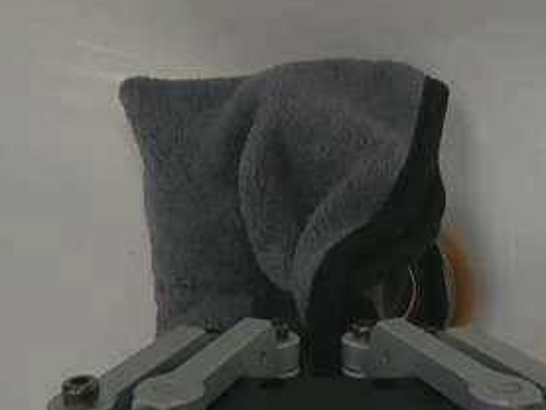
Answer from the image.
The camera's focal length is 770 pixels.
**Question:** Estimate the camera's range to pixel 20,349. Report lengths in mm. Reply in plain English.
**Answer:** That's 272 mm.

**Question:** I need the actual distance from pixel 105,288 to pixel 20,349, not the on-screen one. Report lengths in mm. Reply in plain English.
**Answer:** approx 36 mm

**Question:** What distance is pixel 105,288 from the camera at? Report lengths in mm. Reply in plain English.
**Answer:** Maybe 271 mm.

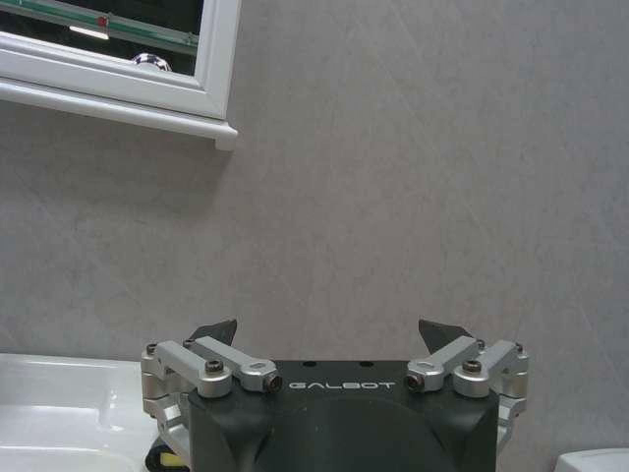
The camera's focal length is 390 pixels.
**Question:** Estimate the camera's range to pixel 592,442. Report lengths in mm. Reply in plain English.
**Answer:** That's 776 mm.

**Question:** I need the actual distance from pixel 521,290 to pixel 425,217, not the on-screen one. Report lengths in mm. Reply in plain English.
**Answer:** approx 245 mm

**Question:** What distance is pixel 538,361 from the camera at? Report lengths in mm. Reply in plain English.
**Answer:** Maybe 746 mm.

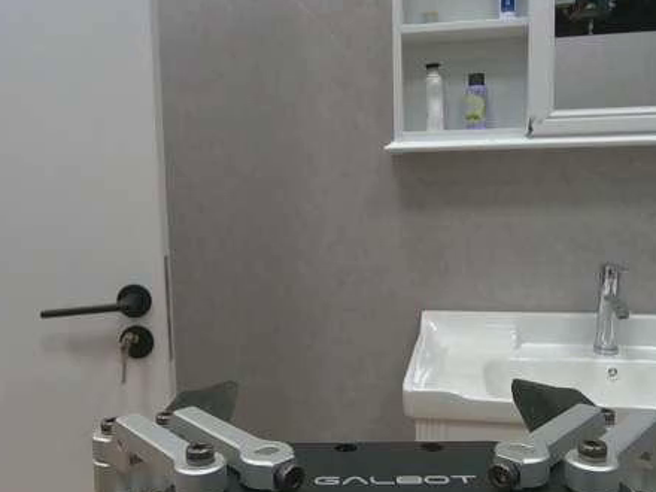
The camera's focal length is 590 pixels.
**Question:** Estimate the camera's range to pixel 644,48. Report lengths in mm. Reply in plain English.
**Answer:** That's 1078 mm.

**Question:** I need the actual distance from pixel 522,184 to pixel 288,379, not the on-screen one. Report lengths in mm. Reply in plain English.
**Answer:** approx 691 mm

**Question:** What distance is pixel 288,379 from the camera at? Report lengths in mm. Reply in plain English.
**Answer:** Maybe 1386 mm.

